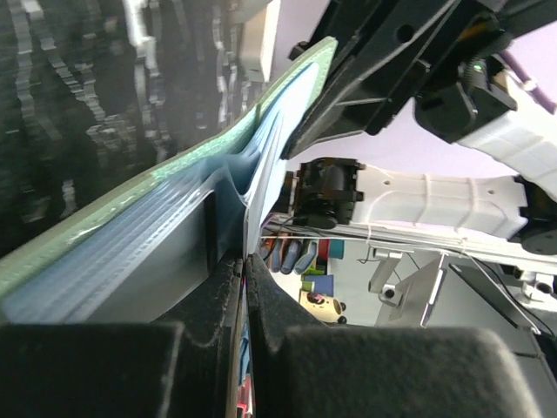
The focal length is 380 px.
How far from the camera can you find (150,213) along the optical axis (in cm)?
10.9

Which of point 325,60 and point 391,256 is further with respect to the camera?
point 391,256

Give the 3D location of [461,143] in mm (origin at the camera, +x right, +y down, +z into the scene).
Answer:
(163, -59, 350)

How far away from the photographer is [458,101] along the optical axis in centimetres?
29.5

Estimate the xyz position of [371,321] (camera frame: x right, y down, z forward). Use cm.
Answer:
(75.8, 93.1, 315.9)

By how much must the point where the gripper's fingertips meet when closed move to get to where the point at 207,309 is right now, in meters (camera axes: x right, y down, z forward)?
(-0.002, 0.004, -0.064)

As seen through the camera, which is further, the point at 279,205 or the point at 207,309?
the point at 279,205

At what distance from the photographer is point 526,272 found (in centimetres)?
87.9

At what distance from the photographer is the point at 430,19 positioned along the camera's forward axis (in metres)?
0.18

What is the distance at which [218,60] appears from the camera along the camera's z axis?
29.2cm

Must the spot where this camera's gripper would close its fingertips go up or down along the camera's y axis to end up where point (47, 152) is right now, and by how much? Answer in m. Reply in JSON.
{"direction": "up", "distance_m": 0.036}

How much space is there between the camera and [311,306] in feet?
10.34

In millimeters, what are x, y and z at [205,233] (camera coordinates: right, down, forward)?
(-26, 9, 134)

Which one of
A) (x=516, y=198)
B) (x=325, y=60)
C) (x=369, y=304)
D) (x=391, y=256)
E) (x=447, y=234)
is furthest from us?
(x=369, y=304)

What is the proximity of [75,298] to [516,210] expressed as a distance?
48.8 centimetres

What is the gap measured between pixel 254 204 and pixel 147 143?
3.09 inches

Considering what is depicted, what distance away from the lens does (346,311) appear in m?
3.27

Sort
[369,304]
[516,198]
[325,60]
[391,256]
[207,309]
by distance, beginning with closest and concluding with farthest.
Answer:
[207,309], [325,60], [516,198], [391,256], [369,304]

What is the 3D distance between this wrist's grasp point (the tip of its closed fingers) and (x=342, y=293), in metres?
3.39

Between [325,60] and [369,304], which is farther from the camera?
[369,304]

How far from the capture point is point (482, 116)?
1.050 feet

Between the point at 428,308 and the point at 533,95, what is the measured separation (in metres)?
0.57

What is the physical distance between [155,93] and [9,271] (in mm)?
119

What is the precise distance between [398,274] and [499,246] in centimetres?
28.5

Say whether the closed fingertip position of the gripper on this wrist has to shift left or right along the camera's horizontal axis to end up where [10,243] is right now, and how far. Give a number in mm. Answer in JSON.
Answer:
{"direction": "left", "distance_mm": 60}

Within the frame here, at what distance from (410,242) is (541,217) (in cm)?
43.7

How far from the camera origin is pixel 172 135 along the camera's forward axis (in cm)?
21.3
